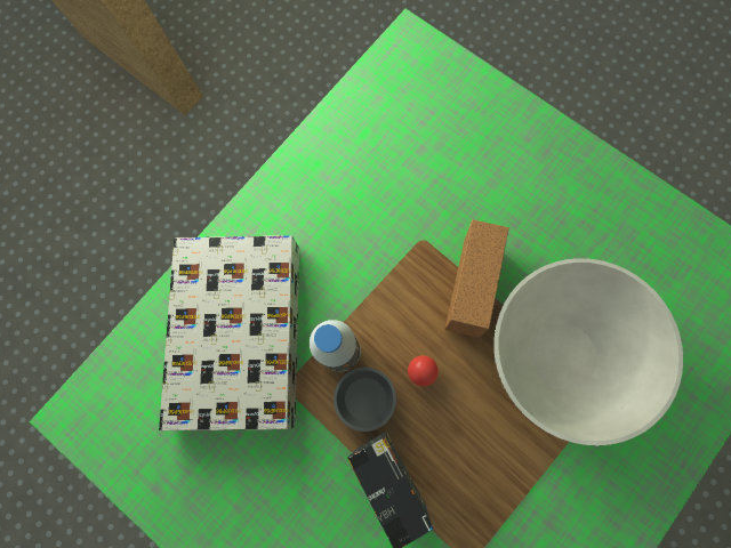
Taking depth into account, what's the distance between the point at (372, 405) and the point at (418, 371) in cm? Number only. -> 8.0
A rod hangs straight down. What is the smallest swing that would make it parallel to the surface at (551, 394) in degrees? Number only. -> 44
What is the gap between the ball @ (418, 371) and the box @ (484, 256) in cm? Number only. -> 4.5
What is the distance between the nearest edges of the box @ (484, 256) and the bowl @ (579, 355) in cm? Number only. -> 0.7
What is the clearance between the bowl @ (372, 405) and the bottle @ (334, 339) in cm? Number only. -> 0.5
